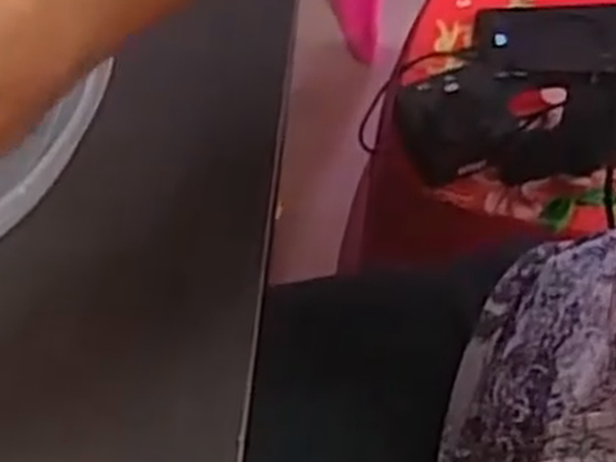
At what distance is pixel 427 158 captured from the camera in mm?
762

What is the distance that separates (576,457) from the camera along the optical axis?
0.371 metres

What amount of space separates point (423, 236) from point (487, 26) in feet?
0.638

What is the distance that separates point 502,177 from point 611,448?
1.367ft

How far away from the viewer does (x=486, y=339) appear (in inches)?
20.81

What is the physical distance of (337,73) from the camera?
1366 mm

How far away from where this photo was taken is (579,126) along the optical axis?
0.759 metres

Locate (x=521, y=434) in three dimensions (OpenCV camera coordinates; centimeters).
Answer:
(9.3, 8.9, 41.7)

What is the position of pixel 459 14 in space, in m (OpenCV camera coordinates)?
(0.132, -0.188, 0.840)

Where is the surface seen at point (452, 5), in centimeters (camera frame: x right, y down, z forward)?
(12.8, -19.8, 84.8)

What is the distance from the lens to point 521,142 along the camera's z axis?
0.757 meters

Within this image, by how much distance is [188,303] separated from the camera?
0.439 metres

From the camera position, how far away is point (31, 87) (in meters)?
0.292

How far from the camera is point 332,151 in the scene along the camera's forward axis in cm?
140.5
